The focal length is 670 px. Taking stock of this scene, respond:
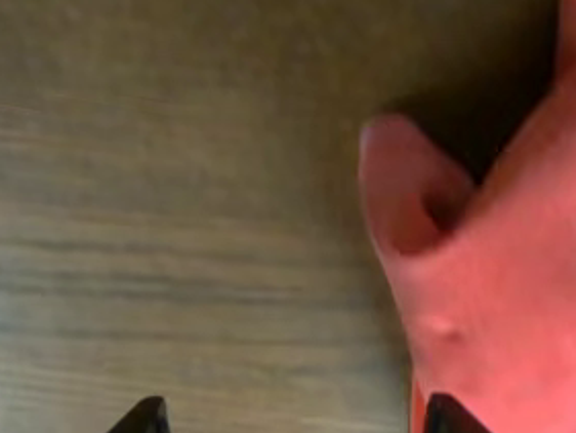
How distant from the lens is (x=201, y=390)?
158 millimetres

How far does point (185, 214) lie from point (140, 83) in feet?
0.098

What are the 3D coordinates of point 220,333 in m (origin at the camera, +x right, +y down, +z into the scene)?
(-0.015, 0.027, 0.155)

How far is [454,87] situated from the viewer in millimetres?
142

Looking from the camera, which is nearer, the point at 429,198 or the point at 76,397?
the point at 429,198

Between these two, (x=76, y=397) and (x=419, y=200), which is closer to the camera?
(x=419, y=200)

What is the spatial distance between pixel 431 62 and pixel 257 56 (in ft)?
0.122

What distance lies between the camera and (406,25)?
0.456ft

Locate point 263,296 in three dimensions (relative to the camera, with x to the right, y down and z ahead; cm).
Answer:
(-0.5, 1.8, 15.3)

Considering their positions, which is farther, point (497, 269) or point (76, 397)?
point (76, 397)

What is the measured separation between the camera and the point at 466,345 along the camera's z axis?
0.134 meters

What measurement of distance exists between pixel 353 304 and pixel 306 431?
0.034 meters

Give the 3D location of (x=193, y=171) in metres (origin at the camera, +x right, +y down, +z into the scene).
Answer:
(-0.020, -0.010, 0.146)

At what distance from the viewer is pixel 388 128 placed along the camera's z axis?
143 millimetres

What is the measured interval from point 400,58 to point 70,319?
9.4 centimetres

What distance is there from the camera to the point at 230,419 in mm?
160

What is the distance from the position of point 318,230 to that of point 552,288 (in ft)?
0.165

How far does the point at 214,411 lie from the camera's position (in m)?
0.159

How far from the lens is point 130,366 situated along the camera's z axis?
0.156 metres

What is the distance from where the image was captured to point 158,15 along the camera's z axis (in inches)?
5.44
